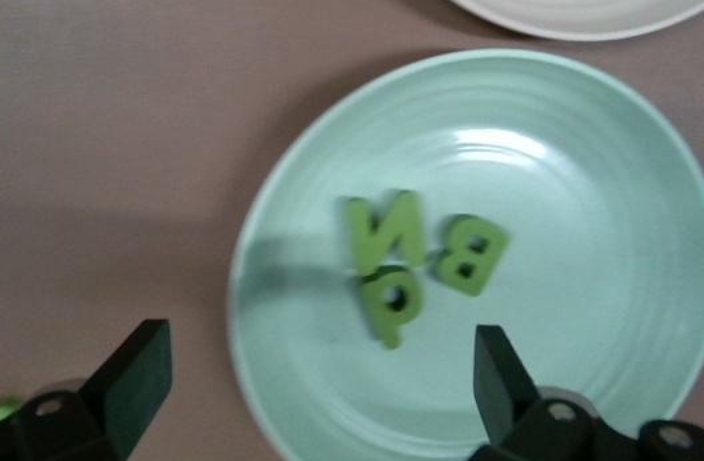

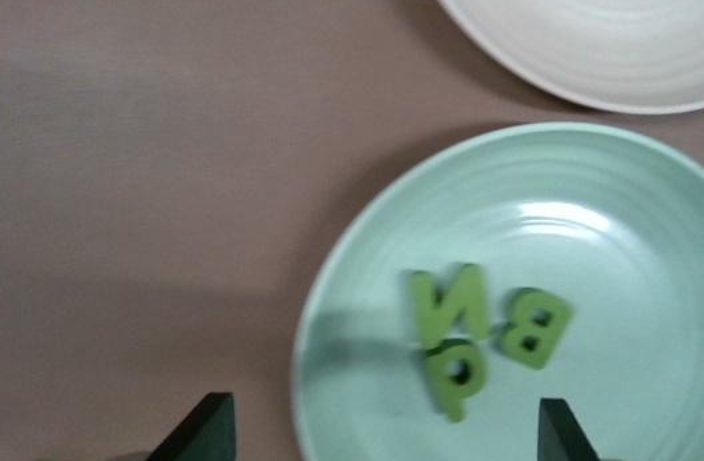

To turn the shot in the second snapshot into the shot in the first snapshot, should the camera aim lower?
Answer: Yes
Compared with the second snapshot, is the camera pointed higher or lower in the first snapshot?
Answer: Lower
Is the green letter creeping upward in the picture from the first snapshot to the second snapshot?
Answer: No
